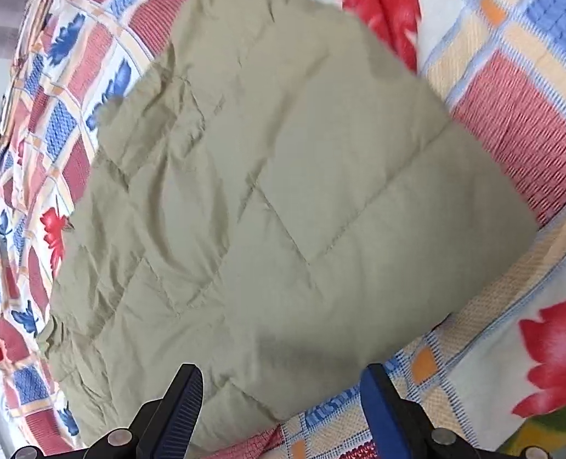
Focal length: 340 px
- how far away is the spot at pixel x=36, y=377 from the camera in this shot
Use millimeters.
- roughly 602 millimeters
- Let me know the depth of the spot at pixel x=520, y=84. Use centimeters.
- roughly 12.7 centimeters
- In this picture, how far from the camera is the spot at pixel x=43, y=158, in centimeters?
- roughly 51.0 centimeters
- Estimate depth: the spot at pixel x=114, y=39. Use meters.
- roughly 0.391 meters
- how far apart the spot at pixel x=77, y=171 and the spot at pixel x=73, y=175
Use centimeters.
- roughly 1.7 centimeters
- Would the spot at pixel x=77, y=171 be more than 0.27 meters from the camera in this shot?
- yes
